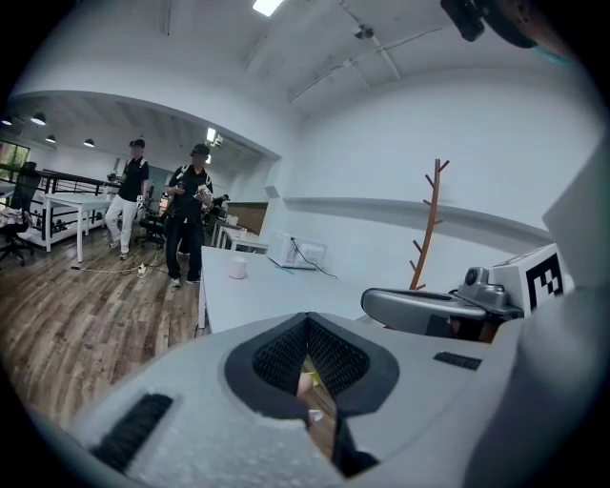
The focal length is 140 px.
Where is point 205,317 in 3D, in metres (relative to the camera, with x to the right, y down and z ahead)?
(-0.963, 0.723, 1.141)

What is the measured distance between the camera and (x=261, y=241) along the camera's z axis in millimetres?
2143

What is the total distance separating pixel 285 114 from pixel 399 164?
2.11m

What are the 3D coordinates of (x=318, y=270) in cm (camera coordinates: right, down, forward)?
(13.2, 25.6, 134.9)

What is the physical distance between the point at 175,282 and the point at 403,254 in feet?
7.86

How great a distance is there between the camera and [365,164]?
4.006 ft

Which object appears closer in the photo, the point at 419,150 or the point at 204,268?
the point at 204,268

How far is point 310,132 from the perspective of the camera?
6.549 ft

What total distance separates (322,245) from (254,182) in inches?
131.08

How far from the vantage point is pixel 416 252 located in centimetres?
92.7

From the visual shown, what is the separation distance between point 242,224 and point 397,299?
4407 millimetres

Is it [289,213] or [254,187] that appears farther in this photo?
[254,187]

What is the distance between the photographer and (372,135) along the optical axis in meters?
1.19

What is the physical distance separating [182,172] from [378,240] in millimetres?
2168

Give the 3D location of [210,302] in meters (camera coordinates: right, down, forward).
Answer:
(-0.314, 0.197, 0.408)

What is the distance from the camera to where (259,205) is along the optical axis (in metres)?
3.34

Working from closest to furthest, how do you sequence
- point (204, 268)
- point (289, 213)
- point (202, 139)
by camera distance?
point (204, 268), point (289, 213), point (202, 139)

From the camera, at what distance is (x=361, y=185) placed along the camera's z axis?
122.1 centimetres

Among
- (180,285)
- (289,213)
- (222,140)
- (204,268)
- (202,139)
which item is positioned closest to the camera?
(204,268)

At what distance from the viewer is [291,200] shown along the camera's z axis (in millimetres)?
2170

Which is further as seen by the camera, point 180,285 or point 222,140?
point 222,140

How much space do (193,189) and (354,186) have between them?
5.670 ft

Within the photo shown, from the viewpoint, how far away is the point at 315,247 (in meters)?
1.20
